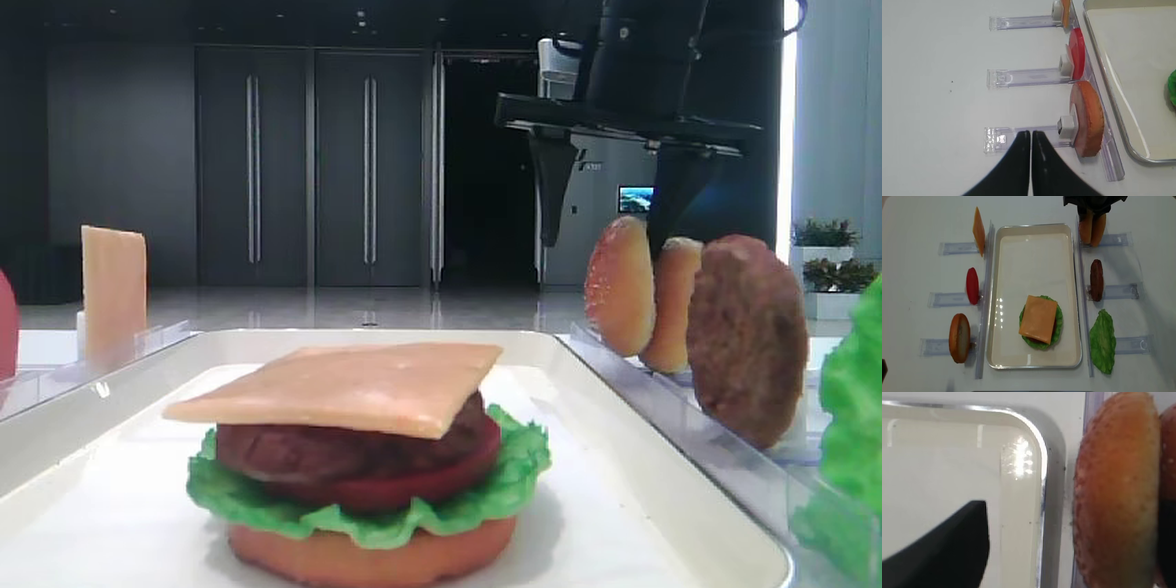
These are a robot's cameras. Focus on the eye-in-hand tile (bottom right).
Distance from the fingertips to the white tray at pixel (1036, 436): 77 mm.
